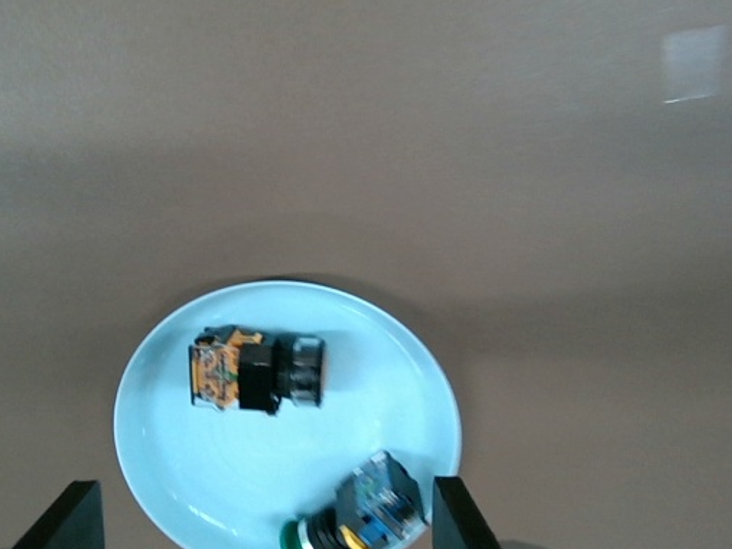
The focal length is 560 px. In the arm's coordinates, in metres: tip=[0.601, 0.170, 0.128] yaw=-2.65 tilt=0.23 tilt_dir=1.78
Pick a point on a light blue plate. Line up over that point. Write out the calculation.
Light blue plate: pixel (220, 477)
Going straight down, the gripper lands at: (303, 318)
Gap right in the image: about -0.050 m
Gap up in the image: about -0.100 m
Image right, in the arm's axes = (cos(yaw), sin(yaw)) = (cos(-2.65), sin(-2.65)) = (-0.882, -0.472)
Image up, in the arm's axes = (-sin(yaw), cos(yaw)) = (0.472, -0.882)
Move = gap right * image right + gap up * image up = -0.050 * (-0.882, -0.472) + (-0.100) * (0.472, -0.882) = (-0.003, 0.112) m
New position = tip + move = (0.601, 0.170) + (-0.003, 0.112) = (0.598, 0.282) m
Distance to move = sqrt((-0.003)^2 + 0.112^2) = 0.112 m
Lined up already (within 0.02 m)? 0.112 >= 0.02, so no
